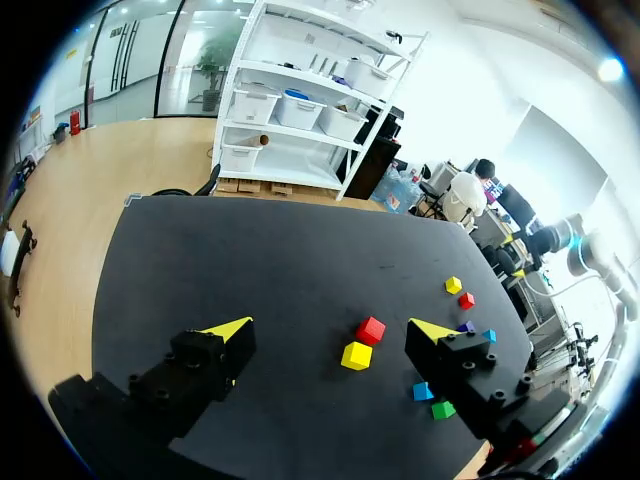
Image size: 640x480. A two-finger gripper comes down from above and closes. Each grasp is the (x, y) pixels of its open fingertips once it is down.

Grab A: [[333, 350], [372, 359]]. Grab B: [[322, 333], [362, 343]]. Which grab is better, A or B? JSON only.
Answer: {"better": "A", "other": "slips"}

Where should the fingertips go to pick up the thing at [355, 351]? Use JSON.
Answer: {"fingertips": [[335, 348], [370, 365]]}

